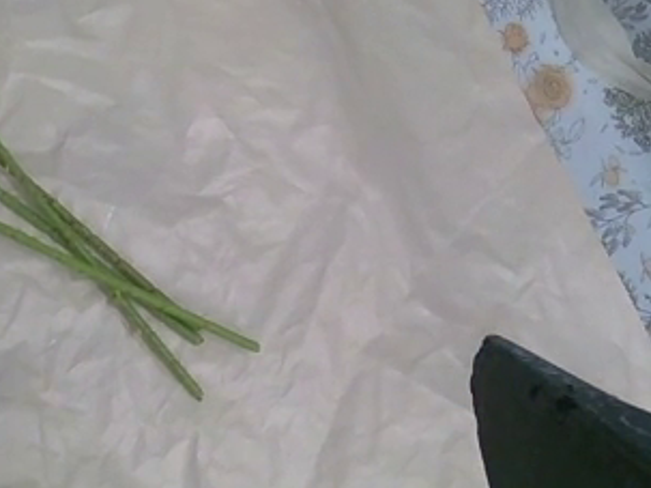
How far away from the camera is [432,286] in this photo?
1.536 ft

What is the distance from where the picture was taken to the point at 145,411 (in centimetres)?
38.7

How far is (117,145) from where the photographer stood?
16.23 inches

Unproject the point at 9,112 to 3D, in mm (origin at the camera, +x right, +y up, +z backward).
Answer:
(-154, 64, -393)

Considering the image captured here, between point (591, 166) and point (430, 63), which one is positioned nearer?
point (430, 63)

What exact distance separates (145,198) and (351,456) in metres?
0.165

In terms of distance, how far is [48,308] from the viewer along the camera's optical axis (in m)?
0.379

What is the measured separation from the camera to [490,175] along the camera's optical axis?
19.69 inches

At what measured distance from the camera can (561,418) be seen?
0.112m

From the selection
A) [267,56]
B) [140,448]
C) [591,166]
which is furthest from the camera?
[591,166]

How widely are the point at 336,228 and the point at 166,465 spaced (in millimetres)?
152

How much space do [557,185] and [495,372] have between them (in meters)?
0.399

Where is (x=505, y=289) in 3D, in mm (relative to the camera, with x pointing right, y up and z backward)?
(100, -25, -485)

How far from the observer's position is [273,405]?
415mm

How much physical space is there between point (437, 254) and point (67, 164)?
0.206m

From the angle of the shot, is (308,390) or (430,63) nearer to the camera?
(308,390)

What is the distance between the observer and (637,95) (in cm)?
57.5

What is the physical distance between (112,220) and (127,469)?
0.389 feet

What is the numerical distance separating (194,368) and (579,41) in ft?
1.103

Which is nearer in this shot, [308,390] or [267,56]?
[308,390]

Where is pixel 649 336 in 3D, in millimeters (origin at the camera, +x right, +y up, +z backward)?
(193, -56, -526)

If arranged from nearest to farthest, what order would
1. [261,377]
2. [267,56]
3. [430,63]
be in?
[261,377], [267,56], [430,63]

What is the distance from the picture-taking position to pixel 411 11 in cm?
50.9
